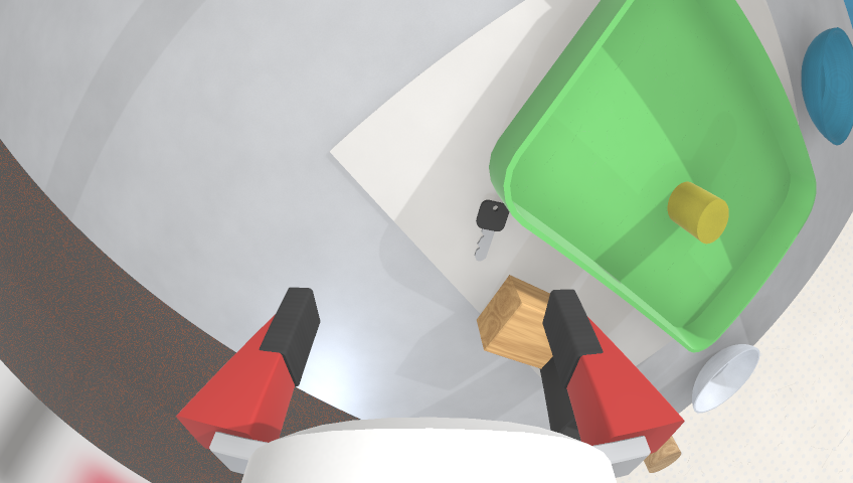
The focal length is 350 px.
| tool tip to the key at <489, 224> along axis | 10.9 cm |
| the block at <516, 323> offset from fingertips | 5.7 cm to the right; 7.9 cm down; 7.3 cm forward |
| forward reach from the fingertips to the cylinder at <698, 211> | 8.6 cm |
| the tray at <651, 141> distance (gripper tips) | 19.9 cm |
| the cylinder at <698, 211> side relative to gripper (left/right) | Right |
